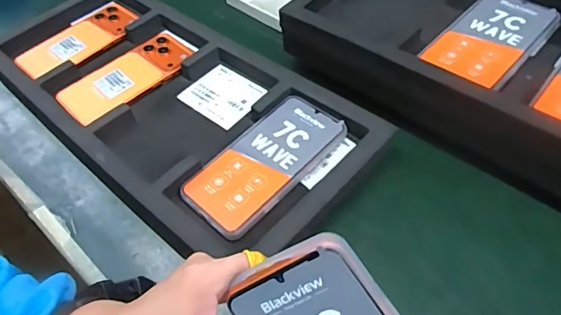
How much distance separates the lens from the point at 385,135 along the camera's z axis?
1.465ft

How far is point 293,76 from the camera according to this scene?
0.51 metres

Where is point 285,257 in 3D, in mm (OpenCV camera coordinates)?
(2, 54, 254)

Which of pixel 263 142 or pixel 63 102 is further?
pixel 63 102

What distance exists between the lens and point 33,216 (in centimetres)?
44.1

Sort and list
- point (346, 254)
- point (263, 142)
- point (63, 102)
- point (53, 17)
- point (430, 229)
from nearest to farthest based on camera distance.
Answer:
point (346, 254), point (430, 229), point (263, 142), point (63, 102), point (53, 17)

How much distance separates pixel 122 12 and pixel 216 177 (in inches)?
12.79

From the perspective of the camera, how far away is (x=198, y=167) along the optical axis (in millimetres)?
436

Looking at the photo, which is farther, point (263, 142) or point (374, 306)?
point (263, 142)

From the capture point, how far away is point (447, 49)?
46.0cm

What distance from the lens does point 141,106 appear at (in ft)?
1.70

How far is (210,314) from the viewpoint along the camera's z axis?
0.27 meters

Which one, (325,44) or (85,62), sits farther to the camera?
(85,62)

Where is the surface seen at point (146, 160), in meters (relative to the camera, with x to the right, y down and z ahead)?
(-0.136, 0.003, 0.452)

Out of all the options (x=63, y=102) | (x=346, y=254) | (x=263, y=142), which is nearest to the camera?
(x=346, y=254)

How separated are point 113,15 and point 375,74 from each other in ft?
1.24

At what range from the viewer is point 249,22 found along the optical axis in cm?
61.9

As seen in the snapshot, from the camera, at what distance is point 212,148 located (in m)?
0.46

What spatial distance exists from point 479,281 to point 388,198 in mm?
99

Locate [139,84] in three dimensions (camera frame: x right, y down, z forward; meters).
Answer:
(-0.167, -0.086, 0.524)

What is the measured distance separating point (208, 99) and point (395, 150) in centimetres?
21.2

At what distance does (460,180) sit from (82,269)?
1.174 ft

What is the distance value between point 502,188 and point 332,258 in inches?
10.30
